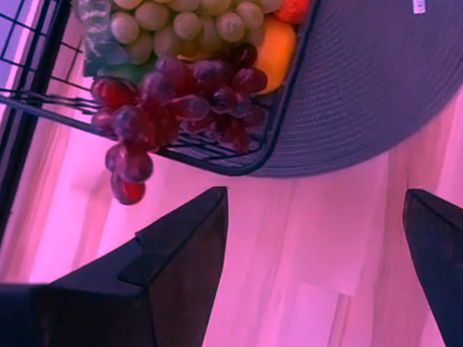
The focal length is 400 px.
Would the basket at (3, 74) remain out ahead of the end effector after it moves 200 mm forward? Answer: yes
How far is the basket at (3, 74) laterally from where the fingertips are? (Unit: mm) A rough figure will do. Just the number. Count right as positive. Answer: -292
